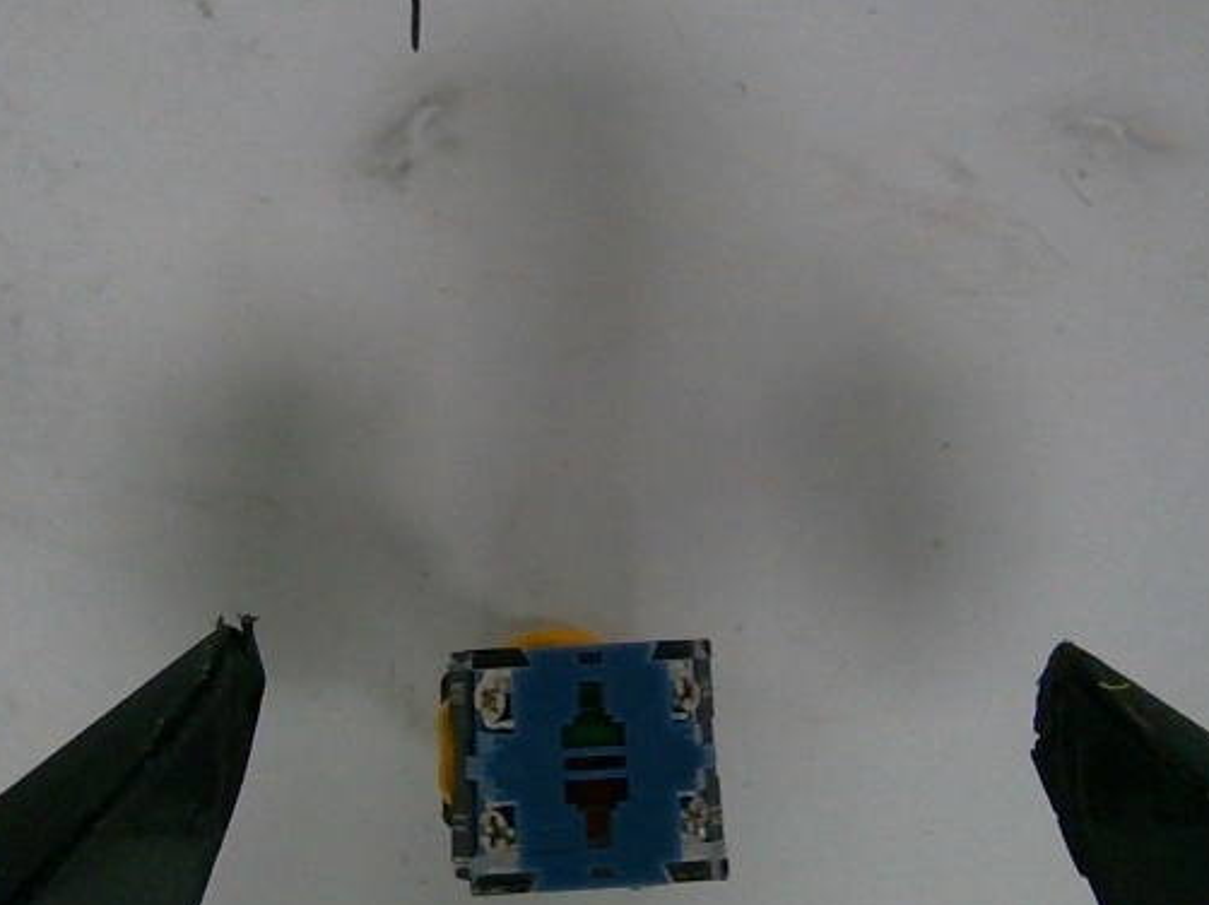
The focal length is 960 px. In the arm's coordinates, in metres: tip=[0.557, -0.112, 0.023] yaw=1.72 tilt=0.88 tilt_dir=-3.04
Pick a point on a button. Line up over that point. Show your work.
Button: at (593, 769)
Spot straight below the gripper: (604, 660)
Error right in the picture ≈ -0.001 m
Error up in the picture ≈ -0.013 m
Picture right, in the arm's axes = (cos(yaw), sin(yaw)) = (cos(1.72), sin(1.72)) = (-0.149, 0.989)
Picture up, in the arm's axes = (-sin(yaw), cos(yaw)) = (-0.989, -0.149)
Move = error right × picture right + error up × picture up = -0.001 × (-0.149, 0.989) + (-0.013) × (-0.989, -0.149) = (0.013, 0.001) m
New position = tip + move = (0.557, -0.112) + (0.013, 0.001) = (0.570, -0.111) m
Length of the move = √(0.013² + 0.001²) = 0.013 m
Already lined up (within 0.02 m)? 0.013 < 0.02, so yes
